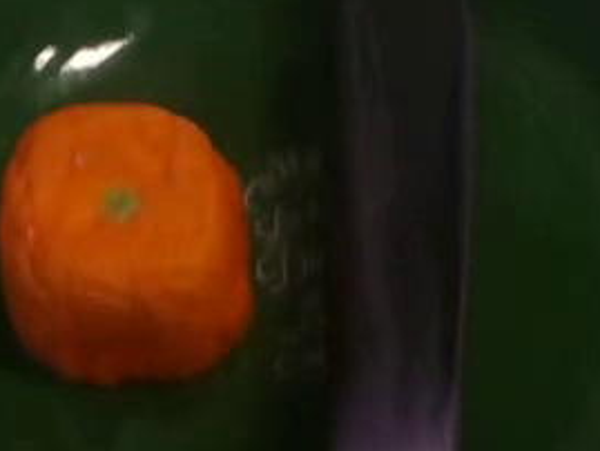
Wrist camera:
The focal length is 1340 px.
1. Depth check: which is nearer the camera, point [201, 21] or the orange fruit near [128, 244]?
The orange fruit near [128, 244].
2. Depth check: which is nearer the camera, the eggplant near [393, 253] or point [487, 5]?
The eggplant near [393, 253].
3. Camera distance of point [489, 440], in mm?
Around 320mm.
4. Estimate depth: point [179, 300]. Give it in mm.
295mm, roughly.
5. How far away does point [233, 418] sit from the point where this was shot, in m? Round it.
It's about 0.32m away.
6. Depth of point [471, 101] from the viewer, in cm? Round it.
It's 32cm away.
